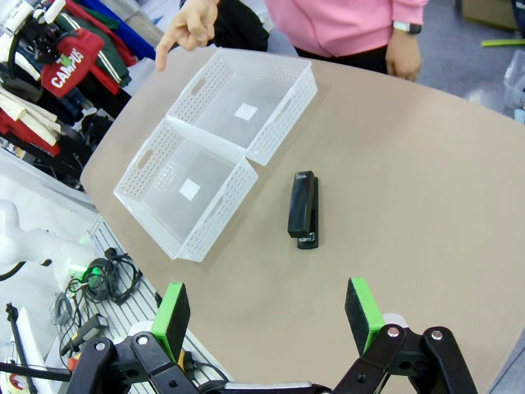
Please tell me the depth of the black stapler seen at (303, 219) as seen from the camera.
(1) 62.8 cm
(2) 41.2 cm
(2) 41.2 cm
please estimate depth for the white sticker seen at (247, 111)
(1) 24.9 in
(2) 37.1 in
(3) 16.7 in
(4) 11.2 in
(1) 24.9 in
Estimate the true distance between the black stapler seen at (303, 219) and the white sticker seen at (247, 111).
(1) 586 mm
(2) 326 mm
(2) 326 mm
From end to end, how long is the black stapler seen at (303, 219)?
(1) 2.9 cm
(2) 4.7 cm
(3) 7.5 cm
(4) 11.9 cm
(4) 11.9 cm
